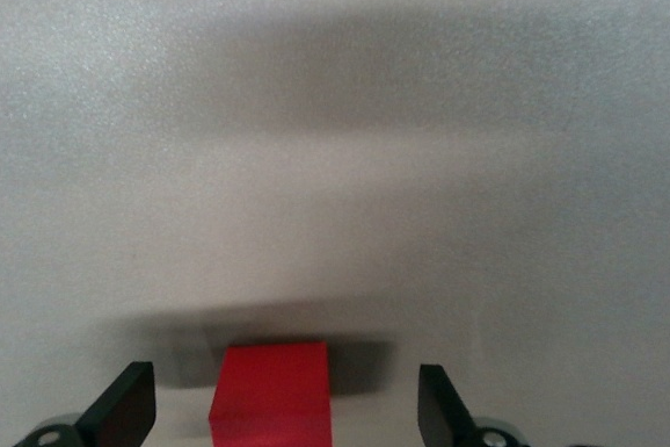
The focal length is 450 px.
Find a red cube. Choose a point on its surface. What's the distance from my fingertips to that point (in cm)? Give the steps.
Where the fingertips would meet: pixel (285, 392), depth ≈ 16.4 cm
Red cube: pixel (272, 415), depth ≈ 12.3 cm
Forward = object depth − fingertip depth = 12.3 − 16.4 = -4.1 cm
Right of the fingertips ≈ -0.1 cm
Down from the fingertips ≈ -0.9 cm
Total distance = √(forward² + right² + down²) = √((-4.1)² + (-0.1)² + (-0.9)²) = 4.2 cm
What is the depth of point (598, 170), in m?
0.136
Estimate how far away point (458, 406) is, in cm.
12.1
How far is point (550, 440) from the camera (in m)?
0.170
